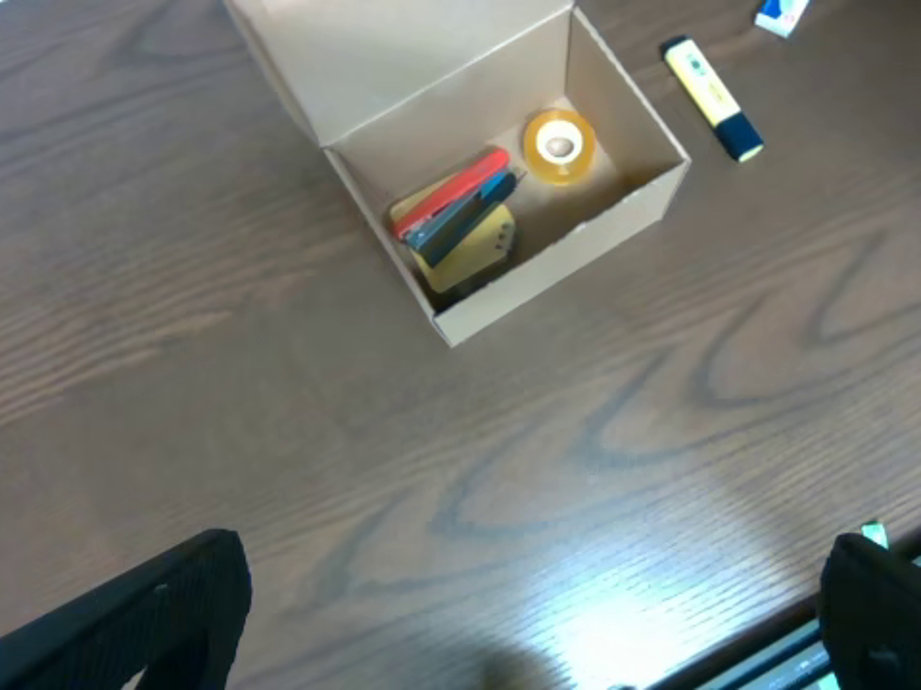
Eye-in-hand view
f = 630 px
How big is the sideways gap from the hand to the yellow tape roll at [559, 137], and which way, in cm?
right: 2.4 cm
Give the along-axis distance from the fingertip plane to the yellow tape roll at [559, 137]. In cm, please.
43.8 cm
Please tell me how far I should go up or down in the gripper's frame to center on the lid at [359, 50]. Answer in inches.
up: 2.6 in
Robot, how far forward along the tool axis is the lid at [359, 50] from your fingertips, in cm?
38.7 cm
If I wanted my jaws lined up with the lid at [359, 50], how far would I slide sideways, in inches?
left: 4.4 in
